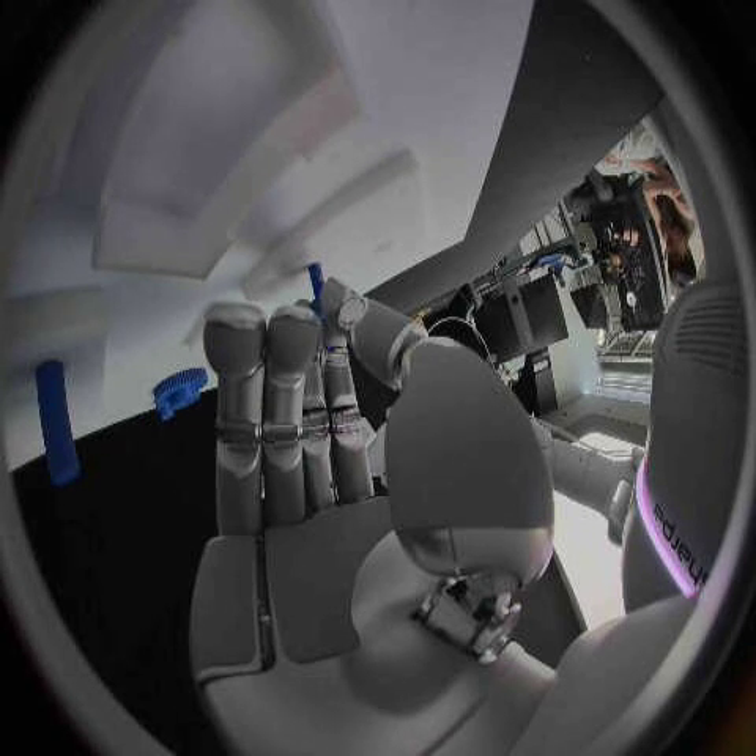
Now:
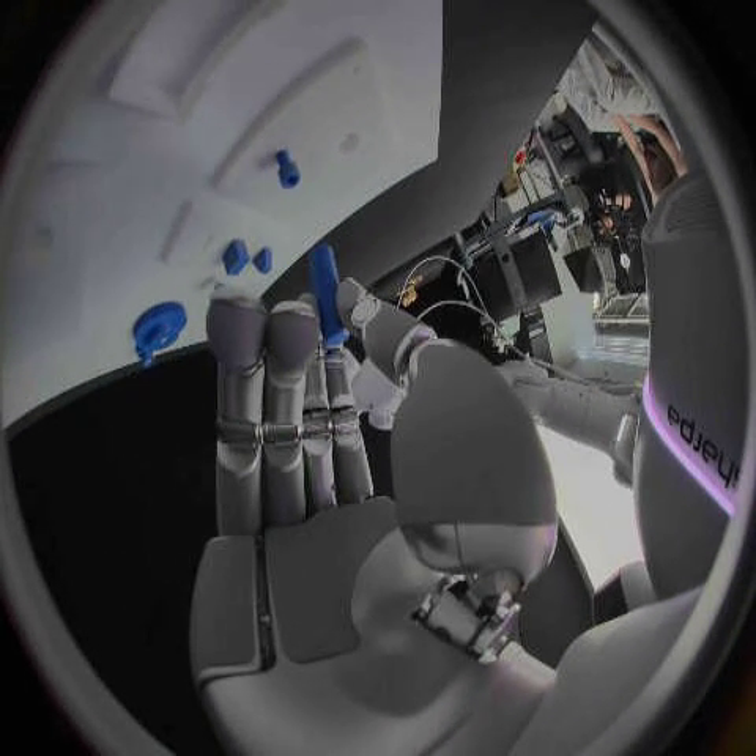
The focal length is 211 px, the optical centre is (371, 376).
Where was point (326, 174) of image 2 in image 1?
[356, 269]
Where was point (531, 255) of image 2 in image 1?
[540, 297]
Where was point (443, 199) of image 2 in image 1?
[462, 264]
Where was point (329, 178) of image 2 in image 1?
[359, 271]
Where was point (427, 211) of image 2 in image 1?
[445, 274]
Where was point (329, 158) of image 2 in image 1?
[362, 258]
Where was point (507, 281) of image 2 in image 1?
[516, 323]
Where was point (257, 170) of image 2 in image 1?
[288, 278]
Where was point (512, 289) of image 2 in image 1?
[519, 330]
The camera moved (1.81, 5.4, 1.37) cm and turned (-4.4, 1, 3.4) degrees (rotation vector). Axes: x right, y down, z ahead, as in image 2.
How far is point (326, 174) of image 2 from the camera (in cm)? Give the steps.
In image 1: (356, 269)
Lens distortion: too large to triangulate
Depth by eye ≈ 14.2 cm
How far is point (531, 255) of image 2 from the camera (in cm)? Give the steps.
In image 1: (540, 297)
Lens distortion: too large to triangulate
Depth by eye ≈ 81.2 cm
